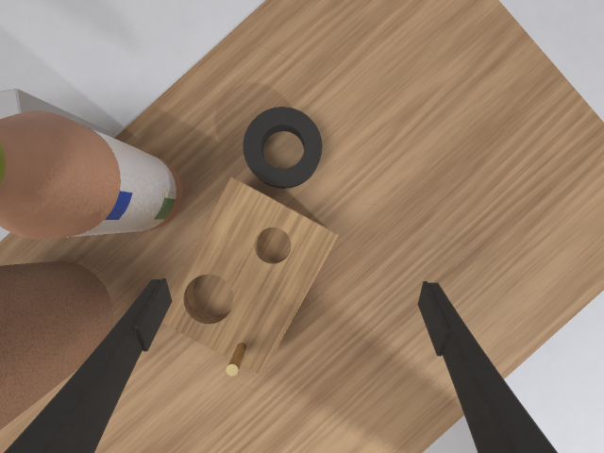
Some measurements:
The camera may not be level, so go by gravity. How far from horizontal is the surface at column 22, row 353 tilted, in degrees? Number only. 89
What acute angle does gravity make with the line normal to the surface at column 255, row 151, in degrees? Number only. 1
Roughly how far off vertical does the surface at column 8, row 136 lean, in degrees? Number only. 28
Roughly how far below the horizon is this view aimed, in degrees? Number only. 88
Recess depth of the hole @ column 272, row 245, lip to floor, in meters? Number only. 0.014
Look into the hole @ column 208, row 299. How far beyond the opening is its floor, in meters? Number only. 0.020
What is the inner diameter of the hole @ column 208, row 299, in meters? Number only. 0.033
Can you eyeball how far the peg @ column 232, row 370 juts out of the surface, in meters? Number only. 0.033
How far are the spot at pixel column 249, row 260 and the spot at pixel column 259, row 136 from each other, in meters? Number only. 0.092
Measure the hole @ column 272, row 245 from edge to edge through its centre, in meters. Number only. 0.024
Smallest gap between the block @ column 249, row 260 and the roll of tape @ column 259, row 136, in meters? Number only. 0.008
